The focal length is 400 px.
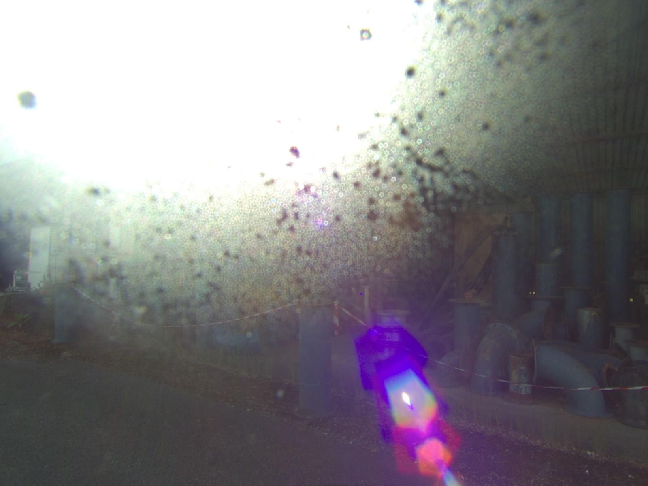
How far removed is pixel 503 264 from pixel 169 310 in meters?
6.23

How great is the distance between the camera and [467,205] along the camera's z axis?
58.7 ft

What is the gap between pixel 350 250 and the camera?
18.9m

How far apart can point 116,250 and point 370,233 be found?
40.8ft

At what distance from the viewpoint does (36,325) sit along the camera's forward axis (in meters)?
7.83

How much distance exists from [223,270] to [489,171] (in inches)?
414

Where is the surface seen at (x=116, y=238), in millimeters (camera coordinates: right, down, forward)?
(-5934, -114, 11629)

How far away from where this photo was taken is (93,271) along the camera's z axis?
9.09 metres

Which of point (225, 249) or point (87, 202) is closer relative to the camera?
point (225, 249)

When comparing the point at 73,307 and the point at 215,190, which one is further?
the point at 215,190

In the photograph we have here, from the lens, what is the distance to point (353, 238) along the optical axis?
2137 centimetres

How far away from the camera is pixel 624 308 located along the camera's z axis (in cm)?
574

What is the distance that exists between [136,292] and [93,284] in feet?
3.47

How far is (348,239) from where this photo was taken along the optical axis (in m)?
18.7

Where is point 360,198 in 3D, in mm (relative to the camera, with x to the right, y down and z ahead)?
(1747, -2048, 18962)

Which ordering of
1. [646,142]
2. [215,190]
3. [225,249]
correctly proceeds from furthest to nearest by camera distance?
1. [215,190]
2. [646,142]
3. [225,249]

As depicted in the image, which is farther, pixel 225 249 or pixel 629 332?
pixel 225 249

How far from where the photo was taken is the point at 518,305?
6.00 meters

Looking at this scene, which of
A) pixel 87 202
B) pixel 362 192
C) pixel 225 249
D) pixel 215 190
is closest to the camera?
pixel 225 249

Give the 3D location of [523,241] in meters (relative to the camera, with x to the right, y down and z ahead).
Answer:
(3.41, -0.03, 6.66)

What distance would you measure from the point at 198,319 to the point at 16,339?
12.0 ft

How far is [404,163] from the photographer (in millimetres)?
13576

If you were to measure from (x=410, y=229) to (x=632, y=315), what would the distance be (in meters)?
13.8
